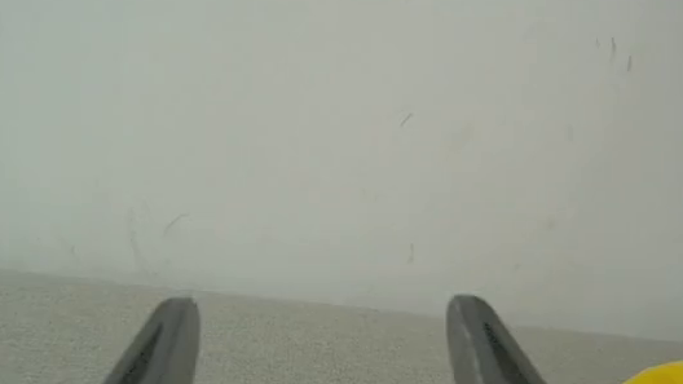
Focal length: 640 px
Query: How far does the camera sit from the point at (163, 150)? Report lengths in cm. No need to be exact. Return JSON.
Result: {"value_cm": 58}
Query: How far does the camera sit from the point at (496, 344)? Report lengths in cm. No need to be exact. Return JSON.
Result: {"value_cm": 9}
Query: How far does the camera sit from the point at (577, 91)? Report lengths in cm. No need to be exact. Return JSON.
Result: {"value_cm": 56}
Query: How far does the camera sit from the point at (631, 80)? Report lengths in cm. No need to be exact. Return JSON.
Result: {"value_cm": 56}
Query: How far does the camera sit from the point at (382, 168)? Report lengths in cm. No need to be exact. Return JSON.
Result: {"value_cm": 59}
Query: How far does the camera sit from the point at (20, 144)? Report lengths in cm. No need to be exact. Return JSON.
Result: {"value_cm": 57}
